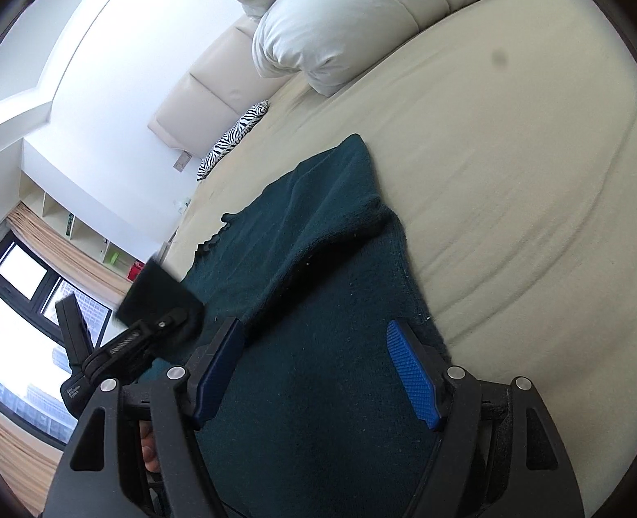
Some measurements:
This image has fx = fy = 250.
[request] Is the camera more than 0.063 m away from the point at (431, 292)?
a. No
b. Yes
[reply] b
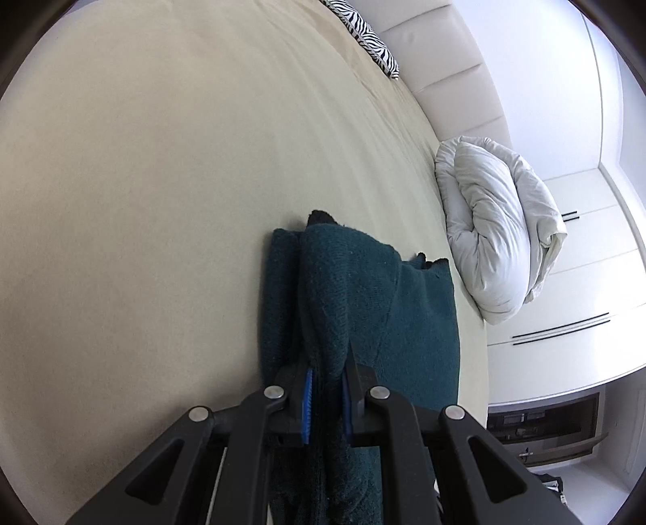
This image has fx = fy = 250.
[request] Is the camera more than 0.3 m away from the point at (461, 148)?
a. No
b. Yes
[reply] b
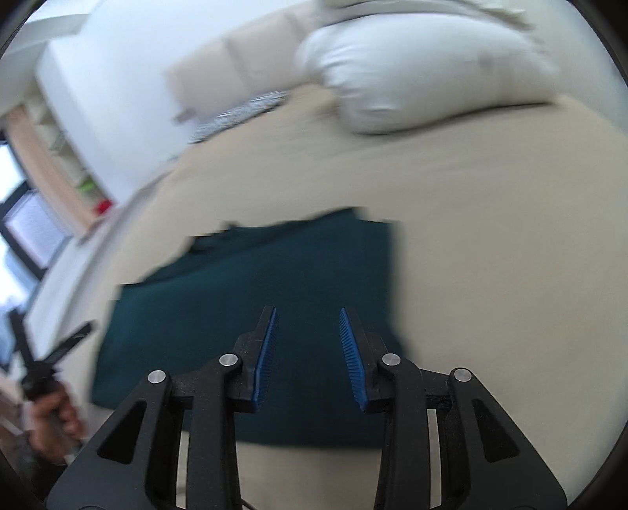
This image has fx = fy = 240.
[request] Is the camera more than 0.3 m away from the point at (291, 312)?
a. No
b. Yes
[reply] a
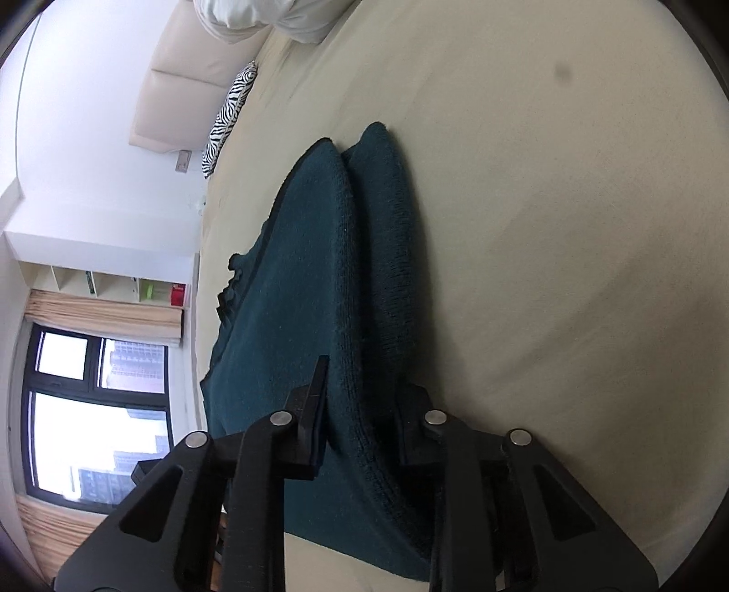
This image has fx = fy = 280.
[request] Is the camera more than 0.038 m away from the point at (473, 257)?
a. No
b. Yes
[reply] b
